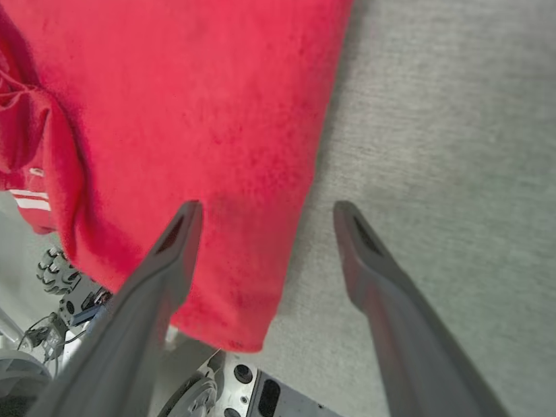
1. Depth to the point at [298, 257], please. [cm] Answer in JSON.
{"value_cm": 14.3}
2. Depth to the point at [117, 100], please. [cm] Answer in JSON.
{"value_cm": 14.4}
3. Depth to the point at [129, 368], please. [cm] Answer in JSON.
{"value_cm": 6.2}
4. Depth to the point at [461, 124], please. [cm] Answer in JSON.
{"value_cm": 10.2}
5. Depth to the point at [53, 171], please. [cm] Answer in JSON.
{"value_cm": 15.5}
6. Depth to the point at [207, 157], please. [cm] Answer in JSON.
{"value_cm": 13.1}
